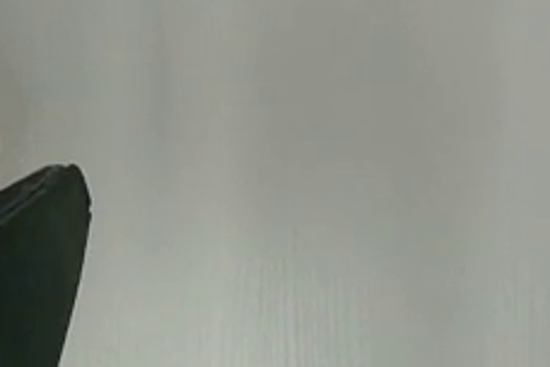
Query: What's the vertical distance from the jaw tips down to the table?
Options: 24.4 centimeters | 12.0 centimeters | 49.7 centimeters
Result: 24.4 centimeters
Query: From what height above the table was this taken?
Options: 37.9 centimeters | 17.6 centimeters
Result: 37.9 centimeters
